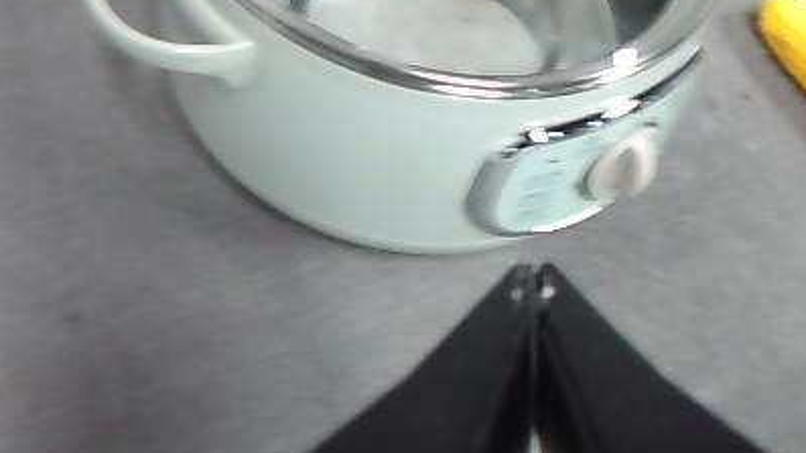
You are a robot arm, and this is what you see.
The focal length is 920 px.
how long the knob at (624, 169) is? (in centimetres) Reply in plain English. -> Taking its longest dimension, the knob at (624, 169) measures about 3.7 centimeters.
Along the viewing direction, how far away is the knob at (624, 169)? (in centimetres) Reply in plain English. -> In camera coordinates, the knob at (624, 169) has a depth of 37.7 centimeters.
